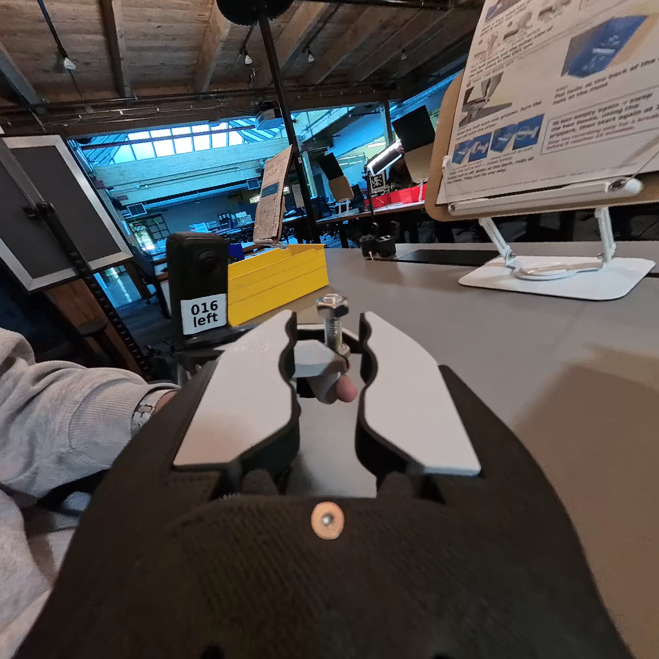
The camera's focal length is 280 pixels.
- is the point at [42, 474] nearer to camera compared to the point at [198, 455]
- no
- Along the viewing direction, how far away is the point at [411, 165]?
- 206.9 cm
- Am I right that the point at [585, 251] is closer to the camera than the point at [474, 12], or not?
- yes
- I'd like the distance from the camera to the point at [532, 221].
- 184.5 cm
- Can you tell how far the point at [237, 319] is from the camera?
- 60.3 cm
